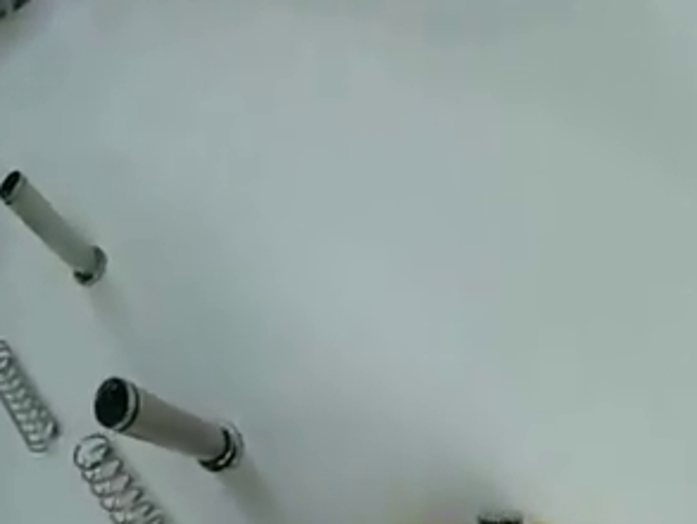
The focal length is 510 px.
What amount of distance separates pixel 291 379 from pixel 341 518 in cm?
4.5

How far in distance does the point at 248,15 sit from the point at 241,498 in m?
0.25

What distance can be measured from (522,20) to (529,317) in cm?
16.8

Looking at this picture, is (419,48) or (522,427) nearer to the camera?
(522,427)

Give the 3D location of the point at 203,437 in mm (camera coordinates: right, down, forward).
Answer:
(-43, 47, 132)

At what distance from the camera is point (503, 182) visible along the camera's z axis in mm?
178

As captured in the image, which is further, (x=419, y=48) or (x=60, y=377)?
(x=419, y=48)

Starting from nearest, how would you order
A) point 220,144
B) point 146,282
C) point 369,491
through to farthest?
1. point 369,491
2. point 146,282
3. point 220,144

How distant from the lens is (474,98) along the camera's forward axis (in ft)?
0.66

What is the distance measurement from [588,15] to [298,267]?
0.669 ft

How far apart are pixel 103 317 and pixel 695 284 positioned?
0.720ft

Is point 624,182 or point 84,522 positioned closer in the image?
point 84,522

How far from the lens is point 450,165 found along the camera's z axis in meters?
0.19

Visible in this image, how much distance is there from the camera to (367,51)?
0.754 ft

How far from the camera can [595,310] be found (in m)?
0.15

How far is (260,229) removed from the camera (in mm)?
185

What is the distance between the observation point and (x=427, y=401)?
0.14m

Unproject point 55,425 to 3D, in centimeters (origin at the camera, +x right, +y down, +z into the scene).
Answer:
(-11.6, 5.6, 16.3)

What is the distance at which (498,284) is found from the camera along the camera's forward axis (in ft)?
0.52

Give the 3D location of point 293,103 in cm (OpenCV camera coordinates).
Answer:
(-2.7, -7.0, 21.8)

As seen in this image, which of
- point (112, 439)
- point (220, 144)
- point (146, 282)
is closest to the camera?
point (112, 439)

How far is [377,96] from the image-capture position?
21.1 cm

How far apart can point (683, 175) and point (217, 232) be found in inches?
7.28
